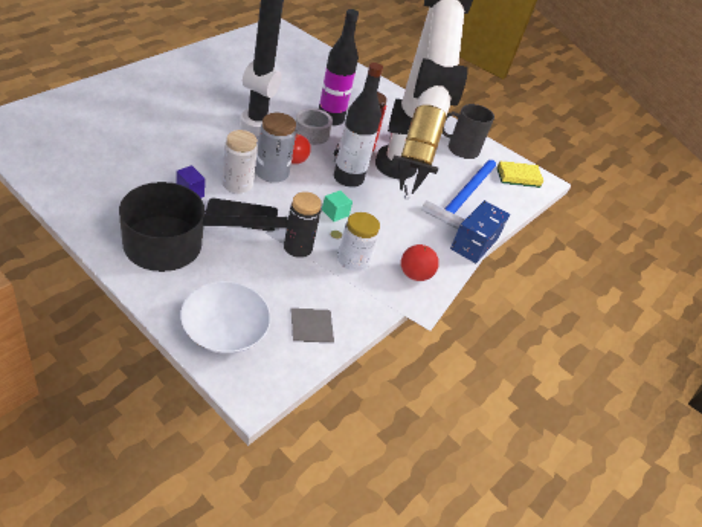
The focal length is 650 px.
Tell me: pixel x=287, y=243 or the bottle @ x=341, y=72, which is nearer the camera?
Pixel x=287, y=243.
how far away is the block @ x=336, y=205 from the camera in this shot
1.45 m.
The tile @ x=312, y=326 is how far from the block @ x=336, y=205?
0.32 m.
